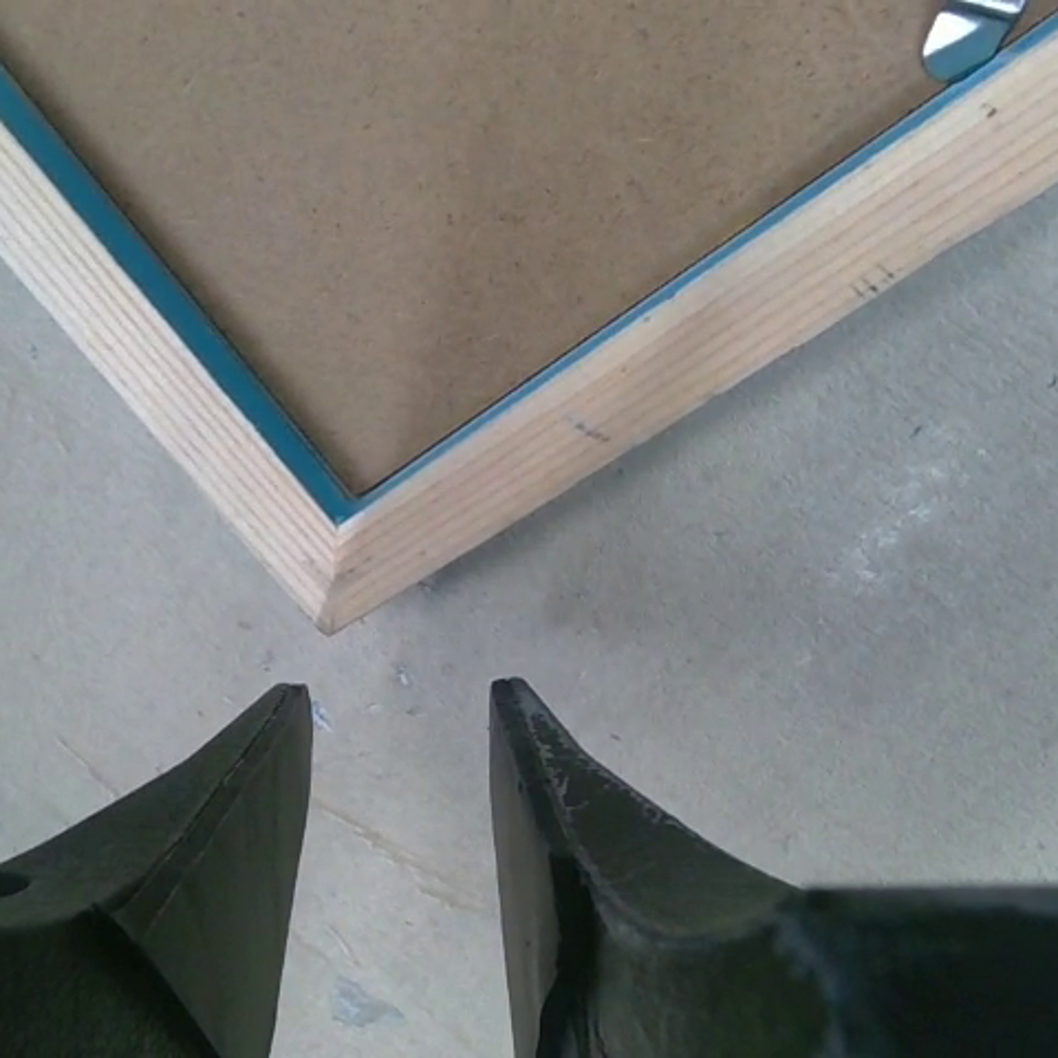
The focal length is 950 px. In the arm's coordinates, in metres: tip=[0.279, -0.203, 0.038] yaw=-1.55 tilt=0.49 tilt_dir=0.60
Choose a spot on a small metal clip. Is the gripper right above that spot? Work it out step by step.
Small metal clip: pixel (964, 54)
Spot straight below the gripper: (446, 622)
Error right in the image ≈ 0.064 m
Error up in the image ≈ 0.091 m
Image right, in the arm's axes = (cos(yaw), sin(yaw)) = (cos(-1.55), sin(-1.55)) = (0.021, -1.000)
Image up, in the arm's axes = (-sin(yaw), cos(yaw)) = (1.000, 0.021)
Move = error right · image right + error up · image up = 0.064 · (0.021, -1.000) + 0.091 · (1.000, 0.021) = (0.092, -0.062) m
Goal = tip + move = (0.279, -0.203) + (0.092, -0.062) = (0.371, -0.265) m
Distance to move = √(0.092² + (-0.062)²) = 0.111 m
Lined up (within 0.02 m)? 0.111 ≥ 0.02, so no
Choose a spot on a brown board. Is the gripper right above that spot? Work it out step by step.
Brown board: pixel (419, 177)
Spot straight below the gripper: (446, 622)
Error right in the image ≈ -0.001 m
Error up in the image ≈ 0.075 m
Image right, in the arm's axes = (cos(yaw), sin(yaw)) = (cos(-1.55), sin(-1.55)) = (0.021, -1.000)
Image up, in the arm's axes = (-sin(yaw), cos(yaw)) = (1.000, 0.021)
Move = error right · image right + error up · image up = -0.001 · (0.021, -1.000) + 0.075 · (1.000, 0.021) = (0.075, 0.003) m
Goal = tip + move = (0.279, -0.203) + (0.075, 0.003) = (0.354, -0.200) m
Distance to move = √(0.075² + 0.003²) = 0.075 m
Lined up (within 0.02 m)? 0.075 ≥ 0.02, so no
